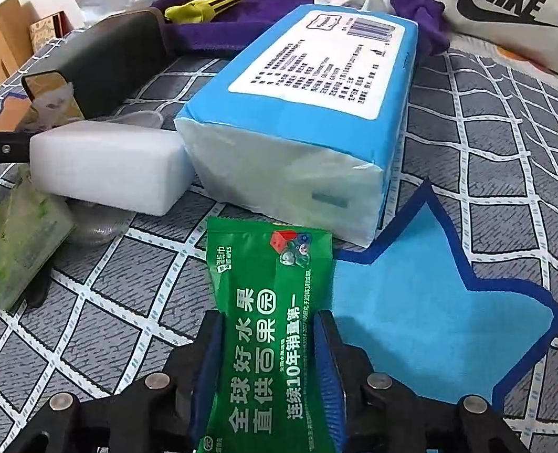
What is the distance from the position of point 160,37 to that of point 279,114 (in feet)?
0.705

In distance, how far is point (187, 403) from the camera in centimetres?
6.5

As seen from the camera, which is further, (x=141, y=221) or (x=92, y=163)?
(x=141, y=221)

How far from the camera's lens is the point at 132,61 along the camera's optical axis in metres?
0.230

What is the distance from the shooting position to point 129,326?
128 millimetres

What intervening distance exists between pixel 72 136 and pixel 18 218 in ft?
0.180

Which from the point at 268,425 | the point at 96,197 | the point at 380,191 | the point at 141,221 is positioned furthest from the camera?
the point at 141,221

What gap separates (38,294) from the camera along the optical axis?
13.9cm

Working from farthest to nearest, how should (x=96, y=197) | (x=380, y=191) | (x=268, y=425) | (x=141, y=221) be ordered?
(x=141, y=221), (x=96, y=197), (x=380, y=191), (x=268, y=425)

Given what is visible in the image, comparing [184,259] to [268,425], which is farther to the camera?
[184,259]

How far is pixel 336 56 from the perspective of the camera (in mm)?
140

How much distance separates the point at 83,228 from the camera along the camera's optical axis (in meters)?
0.162

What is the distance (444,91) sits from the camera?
0.725ft

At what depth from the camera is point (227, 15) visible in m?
0.327

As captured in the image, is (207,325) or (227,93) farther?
(227,93)

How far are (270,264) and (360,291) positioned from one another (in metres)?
0.040

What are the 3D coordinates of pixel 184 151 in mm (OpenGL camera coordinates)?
(-42, 34, -138)

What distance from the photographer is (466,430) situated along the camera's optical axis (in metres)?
0.053

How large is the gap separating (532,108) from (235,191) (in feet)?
0.910

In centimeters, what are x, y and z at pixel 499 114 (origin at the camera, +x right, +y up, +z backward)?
(16.3, 8.4, -18.8)

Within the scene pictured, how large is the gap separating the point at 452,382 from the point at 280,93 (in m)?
0.133

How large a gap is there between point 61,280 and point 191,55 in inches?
9.35

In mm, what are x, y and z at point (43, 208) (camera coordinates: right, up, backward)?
(-120, 10, -133)
